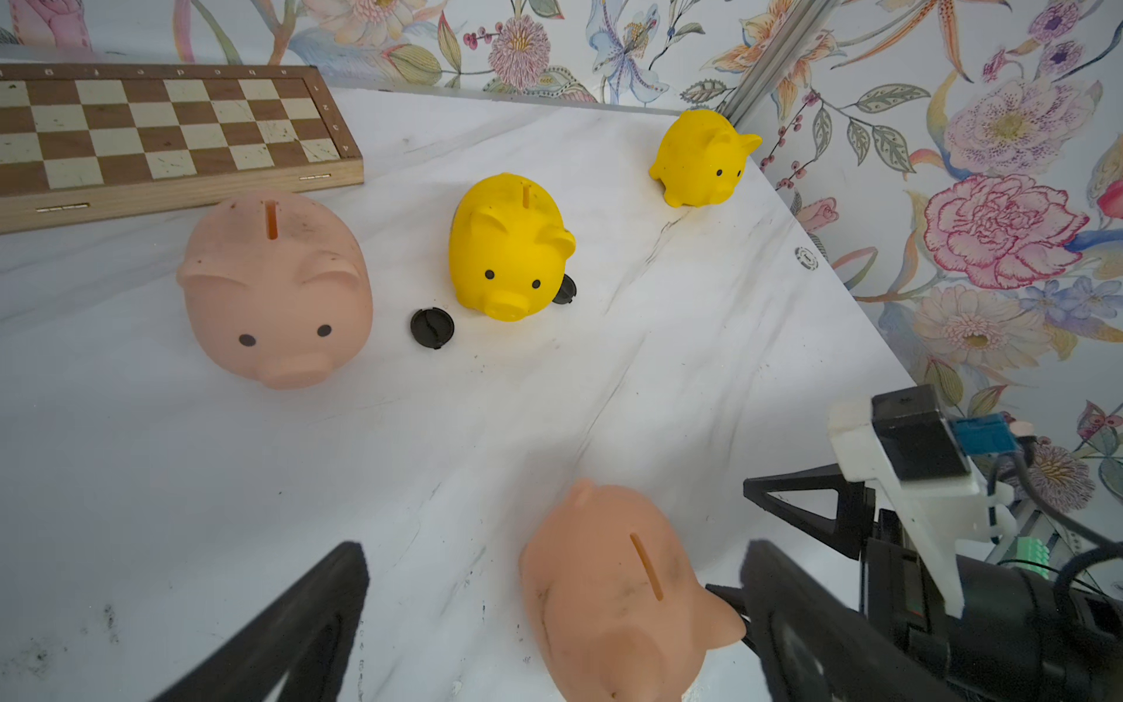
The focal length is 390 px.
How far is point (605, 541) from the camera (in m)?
0.22
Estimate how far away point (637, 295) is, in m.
0.44
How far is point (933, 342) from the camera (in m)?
0.59
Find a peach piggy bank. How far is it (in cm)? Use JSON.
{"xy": [275, 281], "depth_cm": 21.0}
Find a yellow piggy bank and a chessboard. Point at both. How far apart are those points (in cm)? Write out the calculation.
Yellow piggy bank: pixel (512, 244), depth ≈ 28.8 cm
Chessboard: pixel (123, 140), depth ≈ 28.7 cm
Gap in the image plane ≈ 29.4 cm
Depth gap = 28.8 − 28.7 = 0.1 cm
Total distance = √(gap in the image plane² + depth gap²) = √(29.4² + 0.1²) = 29.4 cm
